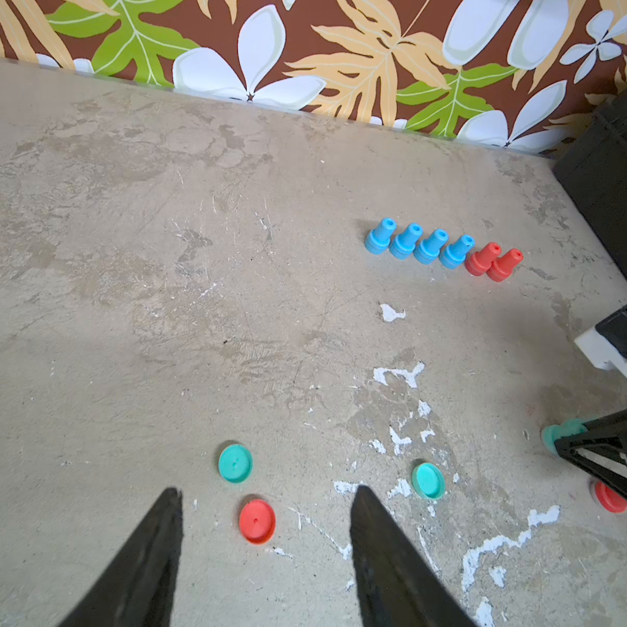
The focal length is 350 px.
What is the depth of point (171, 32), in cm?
46.8
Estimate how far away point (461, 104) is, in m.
0.60
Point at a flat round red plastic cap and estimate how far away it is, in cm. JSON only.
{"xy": [256, 520], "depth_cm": 25.6}
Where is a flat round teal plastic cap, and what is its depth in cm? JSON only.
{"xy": [234, 463], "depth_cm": 27.0}
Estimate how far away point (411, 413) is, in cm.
33.0
